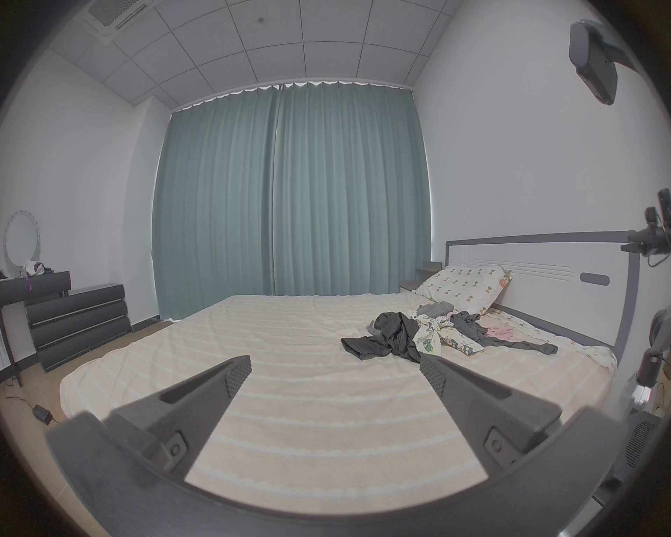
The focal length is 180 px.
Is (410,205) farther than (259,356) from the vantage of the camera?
Yes

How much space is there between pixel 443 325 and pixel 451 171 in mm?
1438

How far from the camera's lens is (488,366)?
16.63 inches

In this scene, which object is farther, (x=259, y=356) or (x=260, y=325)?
(x=260, y=325)

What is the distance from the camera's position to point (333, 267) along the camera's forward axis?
1794mm

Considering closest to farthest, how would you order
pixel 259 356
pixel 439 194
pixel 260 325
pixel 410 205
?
pixel 259 356, pixel 260 325, pixel 439 194, pixel 410 205

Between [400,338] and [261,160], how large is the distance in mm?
2013

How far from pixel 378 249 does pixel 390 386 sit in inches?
58.82

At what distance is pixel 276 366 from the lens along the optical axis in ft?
1.748

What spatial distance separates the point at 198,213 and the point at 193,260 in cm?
53.3

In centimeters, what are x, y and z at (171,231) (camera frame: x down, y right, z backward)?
(-43.8, -195.1, -168.1)

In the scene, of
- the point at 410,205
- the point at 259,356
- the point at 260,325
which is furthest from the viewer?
the point at 410,205

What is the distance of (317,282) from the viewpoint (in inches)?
70.75

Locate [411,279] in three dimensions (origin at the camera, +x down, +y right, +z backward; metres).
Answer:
(0.133, 0.862, -1.922)

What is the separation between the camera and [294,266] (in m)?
1.778

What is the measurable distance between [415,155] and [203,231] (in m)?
2.500

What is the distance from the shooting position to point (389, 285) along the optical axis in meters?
1.872

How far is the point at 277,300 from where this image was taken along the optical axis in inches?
53.04

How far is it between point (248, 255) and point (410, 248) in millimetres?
1711

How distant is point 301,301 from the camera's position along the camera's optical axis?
4.366 feet

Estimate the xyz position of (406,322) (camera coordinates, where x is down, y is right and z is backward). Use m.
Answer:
(0.190, 0.252, -0.592)

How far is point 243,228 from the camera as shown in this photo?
1719 mm

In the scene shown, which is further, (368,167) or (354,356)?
(368,167)
